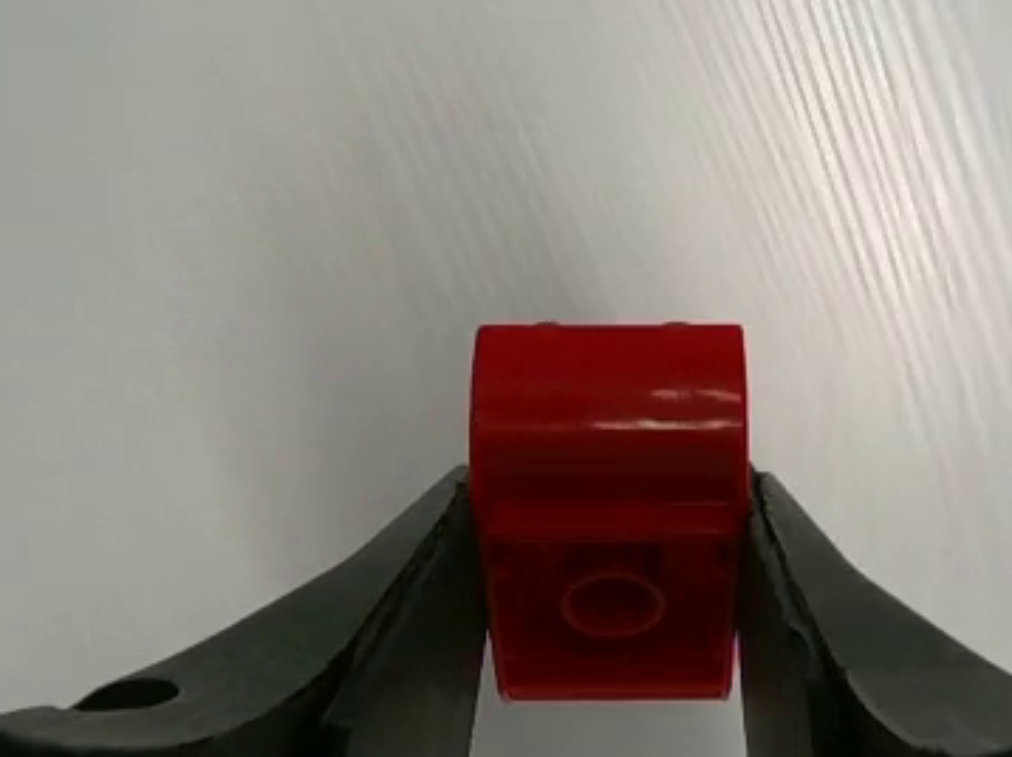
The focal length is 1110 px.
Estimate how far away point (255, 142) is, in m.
0.257
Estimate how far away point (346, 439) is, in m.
0.264
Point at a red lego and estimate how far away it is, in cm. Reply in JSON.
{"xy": [609, 464], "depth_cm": 12.5}
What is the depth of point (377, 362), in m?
0.262
